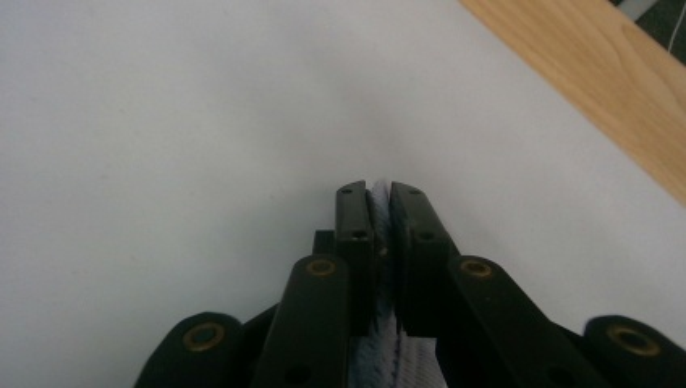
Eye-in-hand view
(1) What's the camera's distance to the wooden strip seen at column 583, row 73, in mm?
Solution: 178 millimeters.
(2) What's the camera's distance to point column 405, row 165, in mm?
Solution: 126 millimeters.
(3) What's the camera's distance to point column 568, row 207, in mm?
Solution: 131 millimeters.
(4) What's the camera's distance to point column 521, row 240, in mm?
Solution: 124 millimeters.
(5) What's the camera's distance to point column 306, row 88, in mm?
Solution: 129 millimeters.
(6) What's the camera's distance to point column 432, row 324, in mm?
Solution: 78 millimeters.
